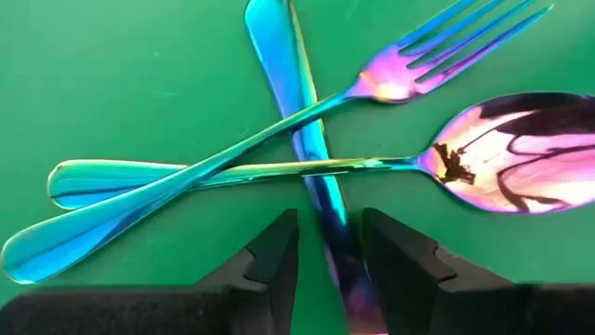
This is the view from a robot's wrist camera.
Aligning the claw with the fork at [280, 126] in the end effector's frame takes 0.02 m left and 0.03 m up.
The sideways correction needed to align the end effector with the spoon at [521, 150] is 0.06 m right.
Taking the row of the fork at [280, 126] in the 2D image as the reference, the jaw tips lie below it.
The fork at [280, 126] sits 0.04 m from the gripper's fingertips.
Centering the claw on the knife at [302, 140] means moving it 0.01 m left and 0.03 m up.
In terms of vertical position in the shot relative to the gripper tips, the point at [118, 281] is further down.
